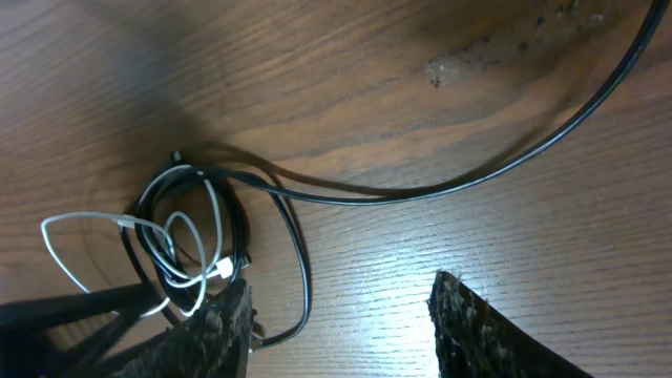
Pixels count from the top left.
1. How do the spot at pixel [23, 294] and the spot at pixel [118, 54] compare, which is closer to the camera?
The spot at pixel [118, 54] sits closer.
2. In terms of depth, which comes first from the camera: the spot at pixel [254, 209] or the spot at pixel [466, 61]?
Should be the spot at pixel [466, 61].
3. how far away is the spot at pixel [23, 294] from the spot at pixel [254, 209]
Straight line: 32.8 cm.
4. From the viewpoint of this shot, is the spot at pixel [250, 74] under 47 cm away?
Yes
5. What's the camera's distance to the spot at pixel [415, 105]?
The spot at pixel [415, 105] sits about 19.3 cm away.
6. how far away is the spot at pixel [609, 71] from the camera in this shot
16.0 cm, roughly.
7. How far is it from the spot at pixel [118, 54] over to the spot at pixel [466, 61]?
~25.5 cm
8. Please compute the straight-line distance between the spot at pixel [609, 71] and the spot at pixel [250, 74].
Straight line: 19.8 cm.
